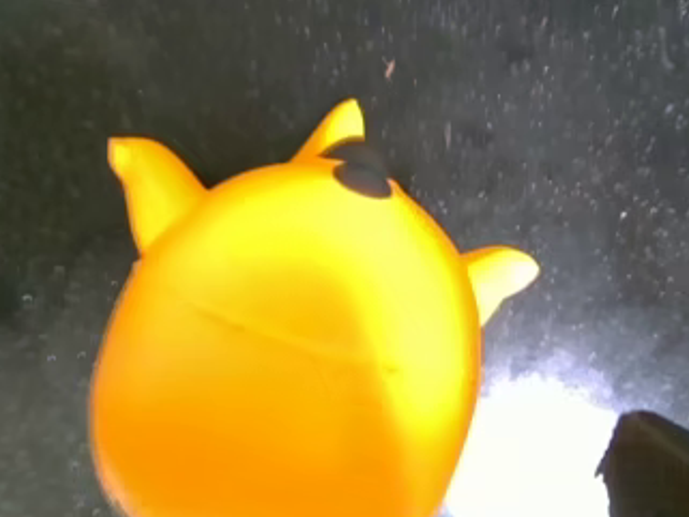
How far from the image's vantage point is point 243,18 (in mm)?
214

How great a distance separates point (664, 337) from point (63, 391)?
0.609 ft

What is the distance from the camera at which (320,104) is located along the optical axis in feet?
0.71

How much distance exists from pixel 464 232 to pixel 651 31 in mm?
81

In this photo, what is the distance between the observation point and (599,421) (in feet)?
0.74

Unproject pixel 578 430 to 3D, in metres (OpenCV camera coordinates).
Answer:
(0.069, 0.051, 0.224)

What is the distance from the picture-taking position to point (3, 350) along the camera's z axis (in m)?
0.21

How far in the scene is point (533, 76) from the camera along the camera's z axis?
220mm

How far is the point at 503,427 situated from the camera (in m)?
0.22

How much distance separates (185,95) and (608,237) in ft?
0.45

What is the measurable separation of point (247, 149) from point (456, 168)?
64 mm

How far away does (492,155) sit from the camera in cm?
22.1

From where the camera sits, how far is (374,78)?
0.22 meters

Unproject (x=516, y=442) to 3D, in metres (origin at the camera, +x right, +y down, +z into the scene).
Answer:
(0.051, 0.056, 0.223)

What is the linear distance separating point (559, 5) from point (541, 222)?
0.07m

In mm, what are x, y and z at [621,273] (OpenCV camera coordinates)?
(81, 4, 224)

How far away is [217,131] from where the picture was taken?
0.21 m

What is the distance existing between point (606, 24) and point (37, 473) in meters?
0.23
